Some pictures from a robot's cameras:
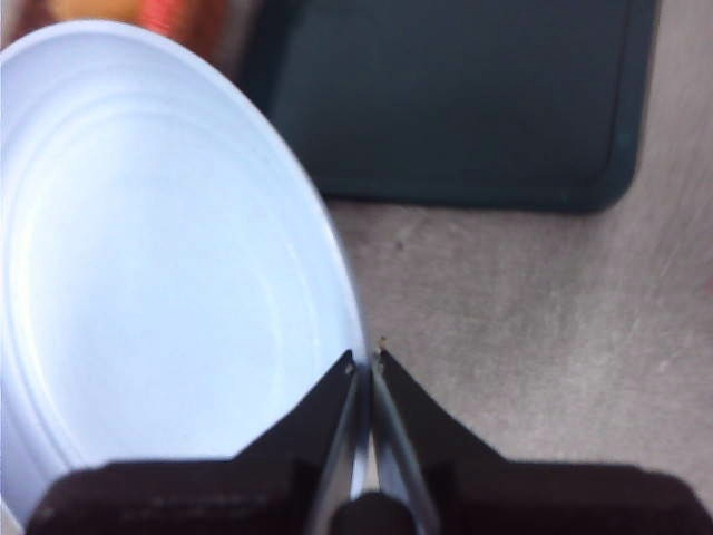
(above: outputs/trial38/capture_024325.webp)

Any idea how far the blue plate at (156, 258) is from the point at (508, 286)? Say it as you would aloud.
One hundred seventy-eight millimetres

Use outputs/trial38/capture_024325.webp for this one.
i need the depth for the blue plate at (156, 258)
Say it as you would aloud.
One hundred seventy-four millimetres

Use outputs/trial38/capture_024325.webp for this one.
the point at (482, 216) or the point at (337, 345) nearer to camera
The point at (337, 345)

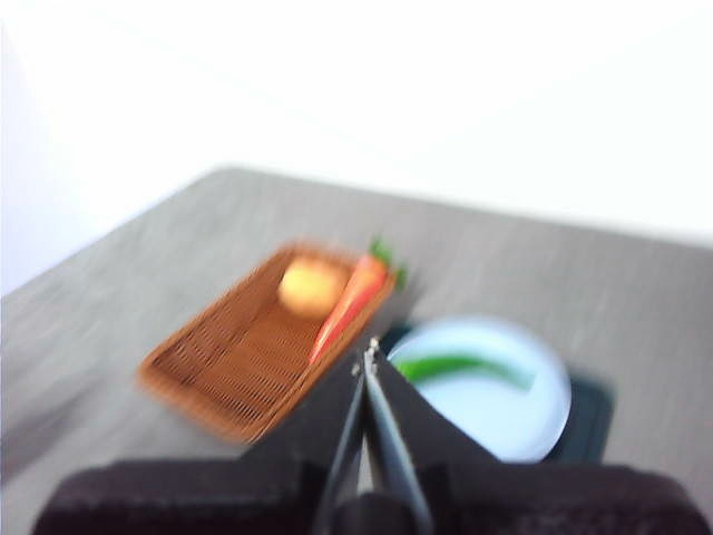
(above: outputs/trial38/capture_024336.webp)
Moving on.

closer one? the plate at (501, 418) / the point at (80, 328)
The plate at (501, 418)

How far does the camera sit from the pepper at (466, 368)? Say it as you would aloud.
Five hundred seventy-three millimetres

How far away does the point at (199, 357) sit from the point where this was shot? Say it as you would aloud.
Six hundred nine millimetres

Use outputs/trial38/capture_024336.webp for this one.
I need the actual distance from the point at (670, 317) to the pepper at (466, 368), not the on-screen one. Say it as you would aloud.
Two hundred fifty-eight millimetres

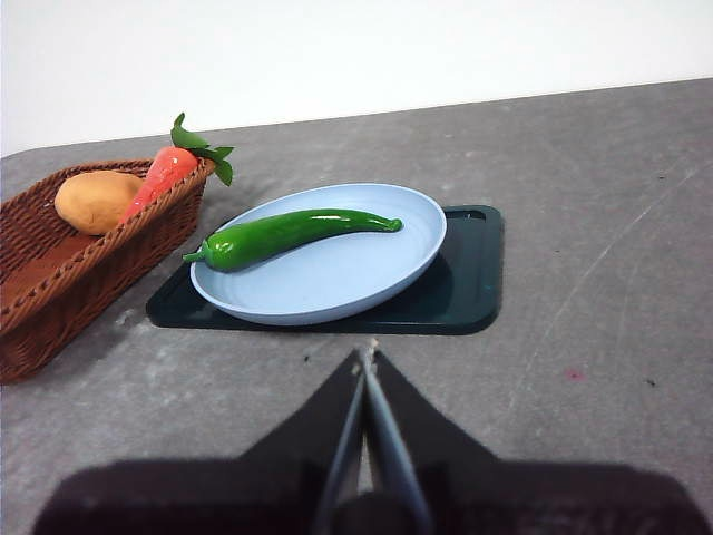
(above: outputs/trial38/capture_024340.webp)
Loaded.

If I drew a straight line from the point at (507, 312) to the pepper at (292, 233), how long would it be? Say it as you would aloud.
One hundred eighty-eight millimetres

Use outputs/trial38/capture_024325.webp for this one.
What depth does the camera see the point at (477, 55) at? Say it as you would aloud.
Three hundred three millimetres

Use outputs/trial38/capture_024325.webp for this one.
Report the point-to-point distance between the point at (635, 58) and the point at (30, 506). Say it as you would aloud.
Three hundred forty-five millimetres

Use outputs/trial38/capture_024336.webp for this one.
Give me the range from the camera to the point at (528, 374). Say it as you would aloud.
Five hundred fifty-one millimetres

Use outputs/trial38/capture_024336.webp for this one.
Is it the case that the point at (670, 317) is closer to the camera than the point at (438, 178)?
Yes

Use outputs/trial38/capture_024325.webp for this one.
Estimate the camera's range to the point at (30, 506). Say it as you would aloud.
One hundred ninety-four millimetres

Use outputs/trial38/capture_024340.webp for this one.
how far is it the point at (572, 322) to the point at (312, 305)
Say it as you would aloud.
One hundred seventy-two millimetres

